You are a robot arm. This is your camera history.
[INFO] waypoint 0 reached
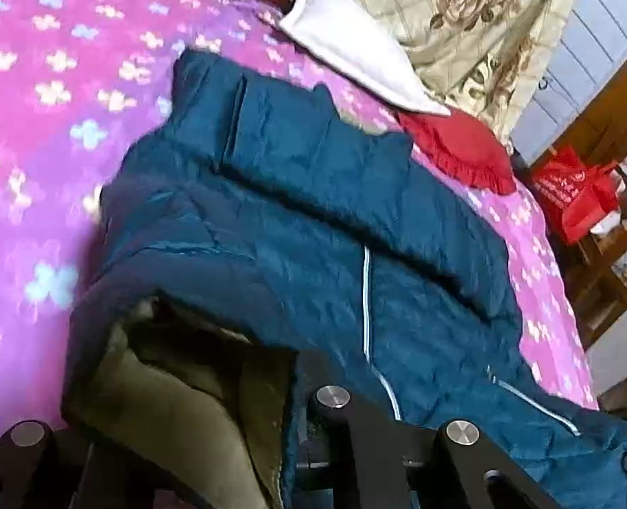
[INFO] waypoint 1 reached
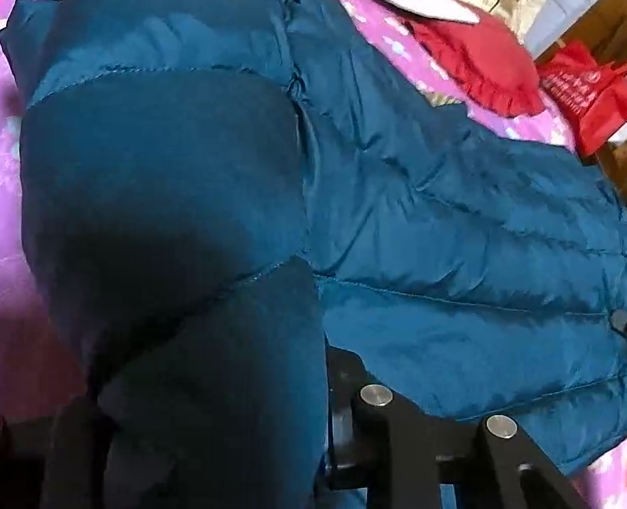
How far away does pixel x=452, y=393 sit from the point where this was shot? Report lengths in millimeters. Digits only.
178
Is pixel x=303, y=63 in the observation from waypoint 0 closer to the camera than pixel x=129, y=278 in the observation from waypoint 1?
No
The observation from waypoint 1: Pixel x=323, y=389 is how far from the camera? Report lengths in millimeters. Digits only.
79
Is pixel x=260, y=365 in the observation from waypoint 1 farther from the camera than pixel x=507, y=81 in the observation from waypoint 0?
No
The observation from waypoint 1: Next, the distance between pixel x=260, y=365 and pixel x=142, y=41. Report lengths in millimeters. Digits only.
95
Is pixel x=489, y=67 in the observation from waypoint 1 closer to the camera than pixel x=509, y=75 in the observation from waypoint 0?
Yes
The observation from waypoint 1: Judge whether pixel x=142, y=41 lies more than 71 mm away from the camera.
Yes
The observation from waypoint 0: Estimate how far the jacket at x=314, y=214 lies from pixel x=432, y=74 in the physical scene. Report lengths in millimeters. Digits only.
1016
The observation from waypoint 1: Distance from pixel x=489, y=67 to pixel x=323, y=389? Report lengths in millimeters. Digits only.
672
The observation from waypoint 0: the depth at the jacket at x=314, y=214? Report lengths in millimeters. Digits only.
417
